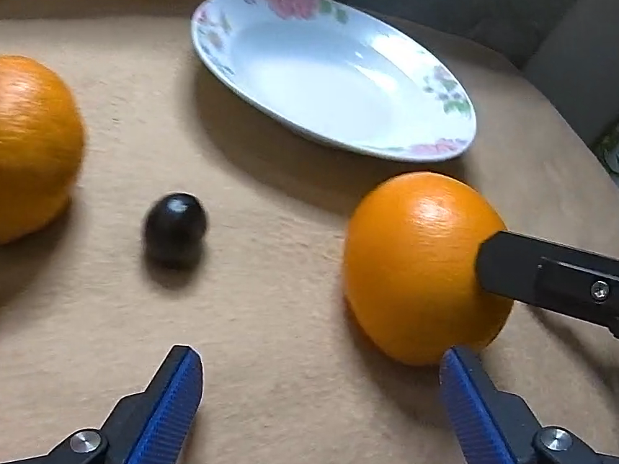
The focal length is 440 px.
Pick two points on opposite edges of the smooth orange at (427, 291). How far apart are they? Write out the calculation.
Actual size ≈ 6.8 cm
Edge pixels: (416, 172), (434, 363)
Size in the image = √((434 - 416)² + (363 - 172)²) = 192 px
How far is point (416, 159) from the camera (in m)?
0.21
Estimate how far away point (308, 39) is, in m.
0.29
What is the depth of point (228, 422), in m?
0.13
